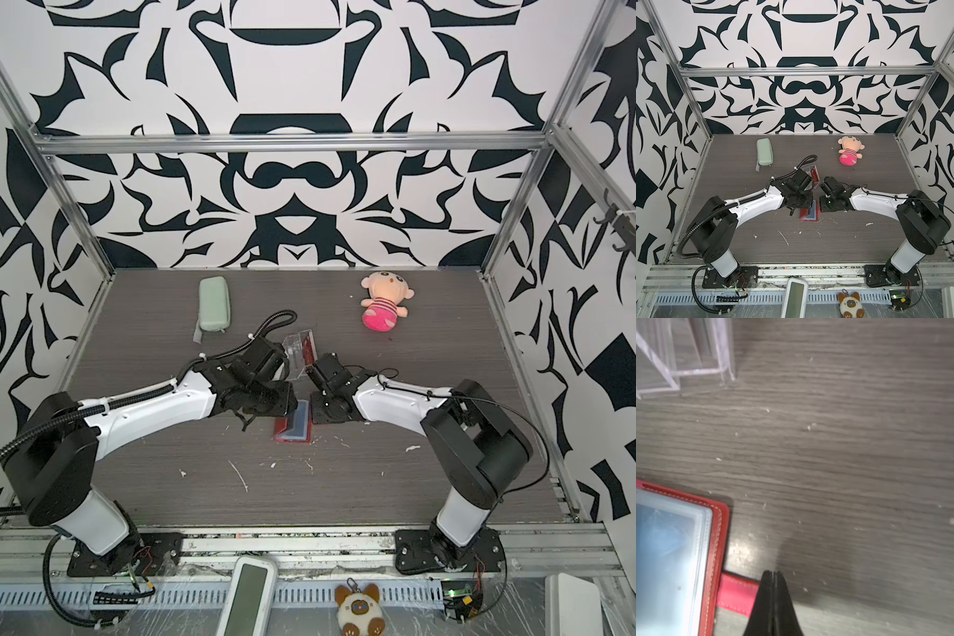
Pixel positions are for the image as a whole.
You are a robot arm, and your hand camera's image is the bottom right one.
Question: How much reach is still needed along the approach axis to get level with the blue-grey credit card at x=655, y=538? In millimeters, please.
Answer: 19

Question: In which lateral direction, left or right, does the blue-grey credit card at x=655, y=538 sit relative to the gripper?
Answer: left

